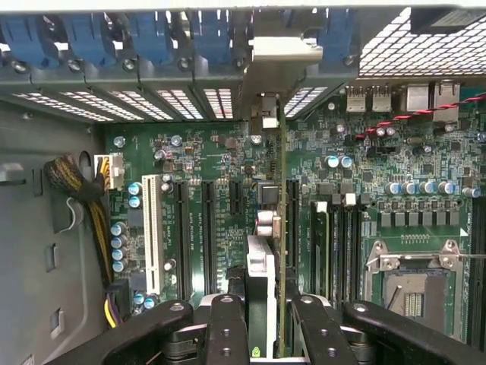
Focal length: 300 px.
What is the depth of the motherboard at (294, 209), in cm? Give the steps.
Physical size ≈ 27.7 cm
Endpoints: (109, 196), (472, 222)
Size in the image = √((472 - 109)² + (222 - 196)²) = 364 px
Depth = focal length · physical size / size in the image = 300 · 27.7 / 364 = 22.8 cm
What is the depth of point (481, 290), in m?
0.230
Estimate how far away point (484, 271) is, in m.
0.229
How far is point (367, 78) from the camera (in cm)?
18.4
